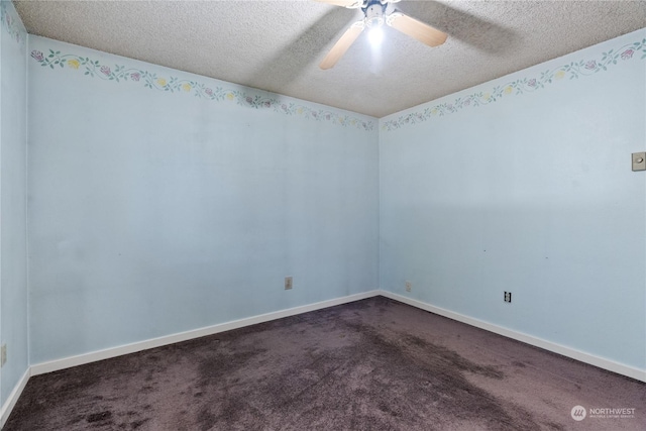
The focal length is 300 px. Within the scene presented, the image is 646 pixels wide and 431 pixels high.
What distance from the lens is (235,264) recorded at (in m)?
2.85

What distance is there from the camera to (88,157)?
220 centimetres

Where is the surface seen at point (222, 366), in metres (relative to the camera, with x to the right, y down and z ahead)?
(-0.72, 1.08, 2.16)

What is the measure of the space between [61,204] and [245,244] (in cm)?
139

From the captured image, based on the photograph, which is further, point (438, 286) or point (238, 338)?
point (438, 286)

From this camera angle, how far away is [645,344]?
1976 mm

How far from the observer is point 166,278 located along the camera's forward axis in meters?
2.51

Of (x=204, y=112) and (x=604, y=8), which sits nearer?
(x=604, y=8)

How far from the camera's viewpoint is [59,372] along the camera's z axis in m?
2.06

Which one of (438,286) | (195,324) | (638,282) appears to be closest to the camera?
(638,282)

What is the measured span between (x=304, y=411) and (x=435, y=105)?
305cm

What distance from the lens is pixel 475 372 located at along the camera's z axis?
2084 millimetres

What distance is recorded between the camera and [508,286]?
2.67 m

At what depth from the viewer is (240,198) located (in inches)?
113

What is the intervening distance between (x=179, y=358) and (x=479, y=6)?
3.06 meters

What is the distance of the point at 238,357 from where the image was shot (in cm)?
229

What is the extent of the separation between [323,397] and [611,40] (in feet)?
9.96

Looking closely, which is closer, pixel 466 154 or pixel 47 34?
pixel 47 34

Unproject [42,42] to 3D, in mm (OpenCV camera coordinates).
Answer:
(-1898, -1170, 2053)

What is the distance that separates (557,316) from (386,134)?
2.55 m

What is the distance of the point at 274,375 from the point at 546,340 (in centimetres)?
216

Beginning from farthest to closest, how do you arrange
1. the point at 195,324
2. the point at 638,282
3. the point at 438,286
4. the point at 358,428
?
the point at 438,286 → the point at 195,324 → the point at 638,282 → the point at 358,428

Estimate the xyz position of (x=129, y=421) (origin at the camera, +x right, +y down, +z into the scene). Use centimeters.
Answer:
(-103, 110, 162)
